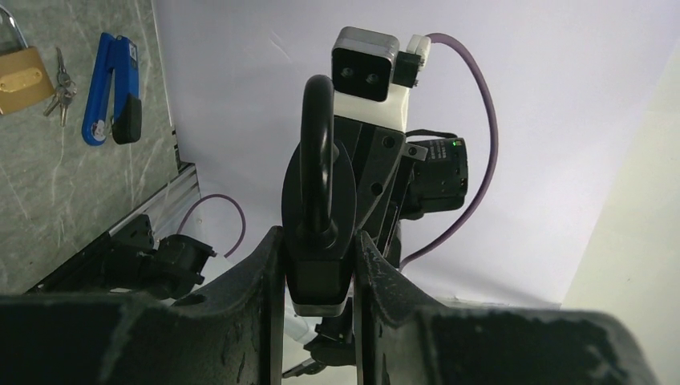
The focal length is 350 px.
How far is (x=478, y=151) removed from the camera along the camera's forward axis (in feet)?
2.21

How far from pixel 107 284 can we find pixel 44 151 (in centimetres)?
20.3

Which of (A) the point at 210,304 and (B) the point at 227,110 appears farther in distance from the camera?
(B) the point at 227,110

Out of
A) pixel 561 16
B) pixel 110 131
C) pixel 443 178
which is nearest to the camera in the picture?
pixel 443 178

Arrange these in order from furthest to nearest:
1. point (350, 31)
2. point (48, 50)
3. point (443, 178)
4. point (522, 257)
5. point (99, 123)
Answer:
point (522, 257)
point (99, 123)
point (48, 50)
point (443, 178)
point (350, 31)

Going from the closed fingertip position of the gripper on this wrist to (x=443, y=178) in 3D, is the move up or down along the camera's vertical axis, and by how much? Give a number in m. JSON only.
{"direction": "up", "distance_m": 0.032}

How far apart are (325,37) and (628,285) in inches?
38.59

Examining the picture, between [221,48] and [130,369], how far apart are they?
690mm

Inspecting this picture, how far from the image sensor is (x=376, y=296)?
0.258ft

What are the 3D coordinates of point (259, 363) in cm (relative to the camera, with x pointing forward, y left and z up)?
(7.5, 1.7, -3.7)

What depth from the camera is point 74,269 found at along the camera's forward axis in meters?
0.45

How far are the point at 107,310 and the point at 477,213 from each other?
2.517 feet

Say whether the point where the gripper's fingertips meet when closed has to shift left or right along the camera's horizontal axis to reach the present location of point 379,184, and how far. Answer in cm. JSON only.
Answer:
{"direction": "right", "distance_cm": 3.3}

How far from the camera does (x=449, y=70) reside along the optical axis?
24.10 inches

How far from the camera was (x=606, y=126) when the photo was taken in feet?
2.08

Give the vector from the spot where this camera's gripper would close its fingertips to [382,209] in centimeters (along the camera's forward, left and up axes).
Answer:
(9.4, -3.7, 0.7)

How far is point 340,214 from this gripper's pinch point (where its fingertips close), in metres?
0.04

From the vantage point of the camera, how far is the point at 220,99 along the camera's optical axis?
2.217 ft

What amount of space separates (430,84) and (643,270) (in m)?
0.76

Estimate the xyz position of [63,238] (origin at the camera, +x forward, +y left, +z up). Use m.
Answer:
(0.435, 0.350, -0.056)

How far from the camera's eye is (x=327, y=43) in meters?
0.61

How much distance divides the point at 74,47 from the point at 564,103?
761 mm

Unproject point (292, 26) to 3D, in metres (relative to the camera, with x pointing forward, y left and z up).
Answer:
(0.604, 0.082, 0.294)

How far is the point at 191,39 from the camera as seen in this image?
0.63 meters

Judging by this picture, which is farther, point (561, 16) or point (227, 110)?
point (227, 110)

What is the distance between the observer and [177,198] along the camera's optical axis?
696 mm
